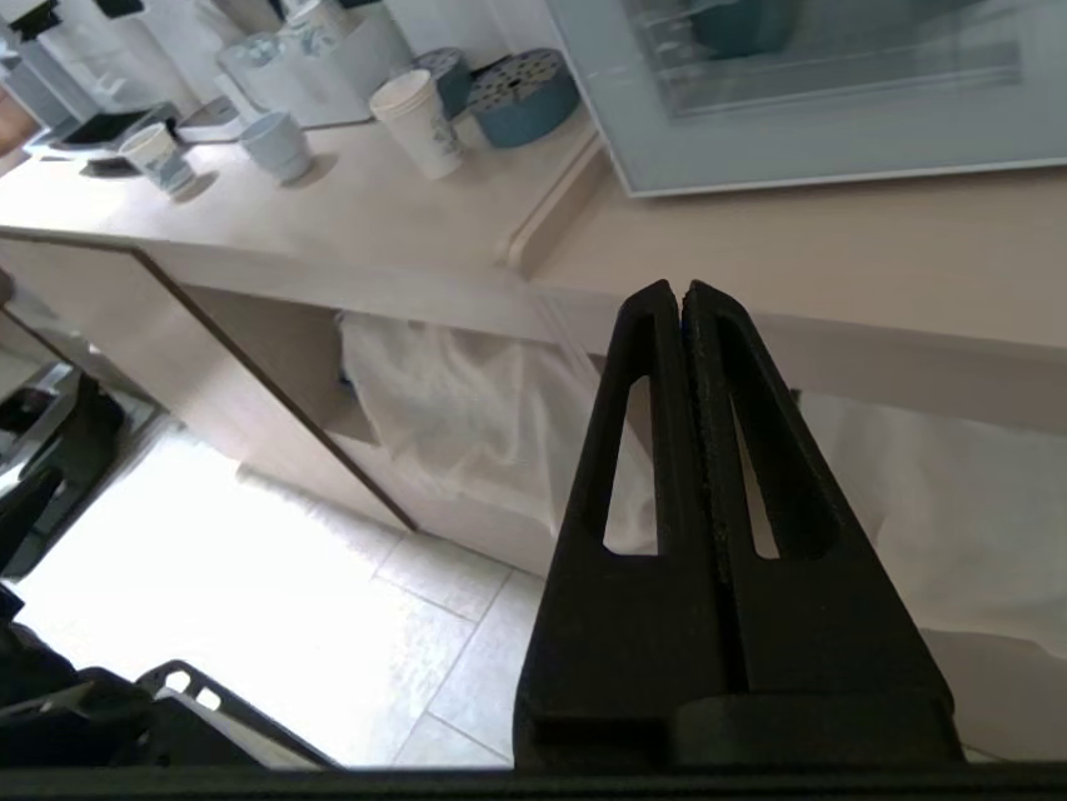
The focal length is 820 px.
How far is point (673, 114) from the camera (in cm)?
63.4
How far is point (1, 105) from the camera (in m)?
1.74
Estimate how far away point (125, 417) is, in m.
2.63
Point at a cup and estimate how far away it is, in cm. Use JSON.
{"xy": [407, 108], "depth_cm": 85.4}
